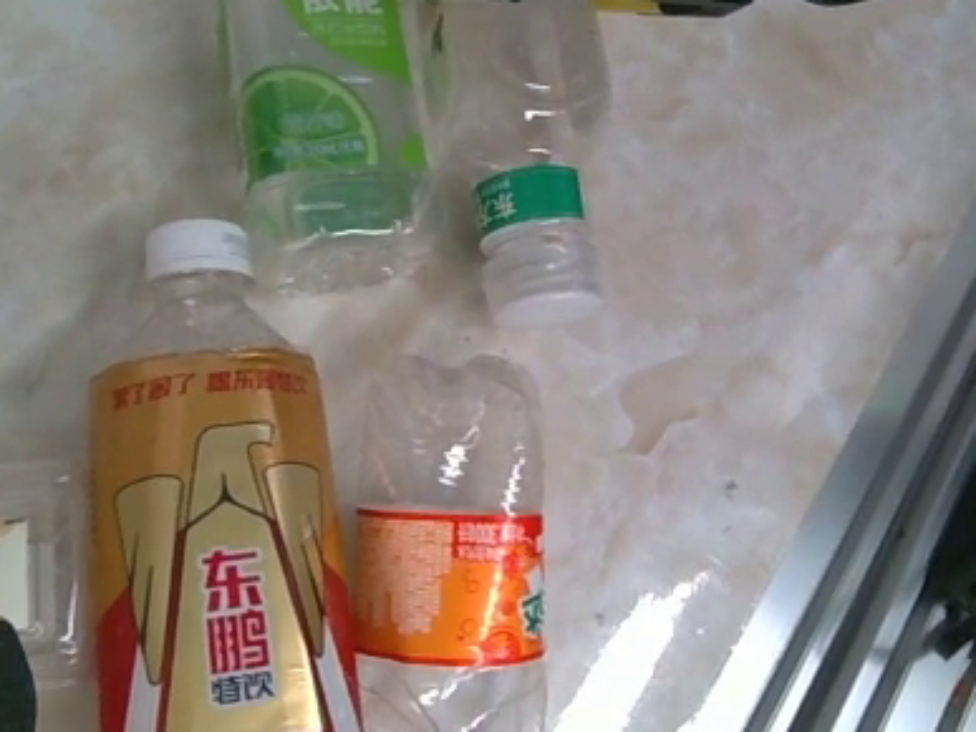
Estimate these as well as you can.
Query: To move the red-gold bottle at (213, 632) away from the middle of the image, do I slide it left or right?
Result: Left
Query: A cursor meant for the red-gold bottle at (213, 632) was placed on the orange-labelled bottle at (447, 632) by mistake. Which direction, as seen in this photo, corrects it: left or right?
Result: Left
